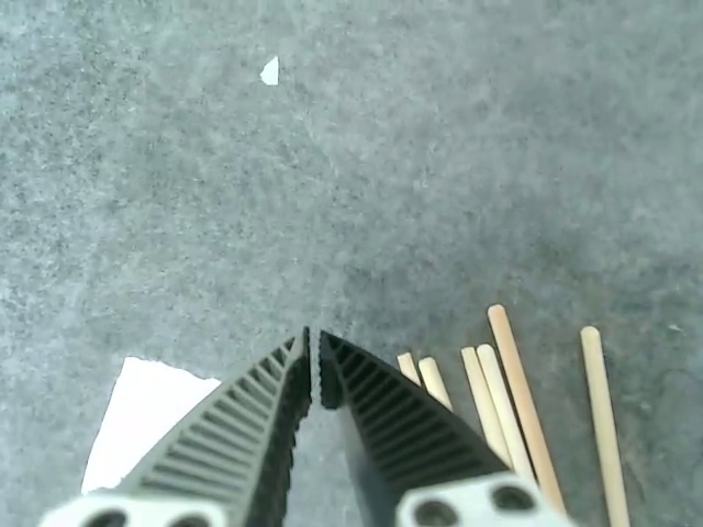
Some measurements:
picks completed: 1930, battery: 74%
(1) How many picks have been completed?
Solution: 1930 picks have been completed.
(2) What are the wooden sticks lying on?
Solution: A mottled grey surface.
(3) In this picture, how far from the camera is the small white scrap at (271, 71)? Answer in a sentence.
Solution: I'd estimate 6.9 inches.
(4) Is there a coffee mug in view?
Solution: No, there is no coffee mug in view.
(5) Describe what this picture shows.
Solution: A closed gripper with dark ridged fingers is seen over a mottled grey surface, with several thin wooden sticks at the lower right, a white piece at the lower left and a tiny white scrap near the top.
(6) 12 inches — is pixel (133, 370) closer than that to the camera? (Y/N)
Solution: Y.
